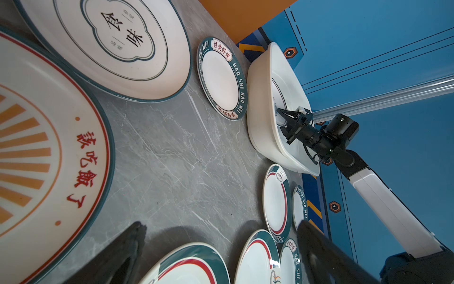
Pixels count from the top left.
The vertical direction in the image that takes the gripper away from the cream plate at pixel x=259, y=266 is up.
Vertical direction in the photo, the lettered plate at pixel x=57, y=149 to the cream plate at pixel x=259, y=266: down.
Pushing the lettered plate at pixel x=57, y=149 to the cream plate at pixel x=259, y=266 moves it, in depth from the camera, farther
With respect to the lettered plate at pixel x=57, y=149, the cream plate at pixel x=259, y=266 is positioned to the right in the frame.
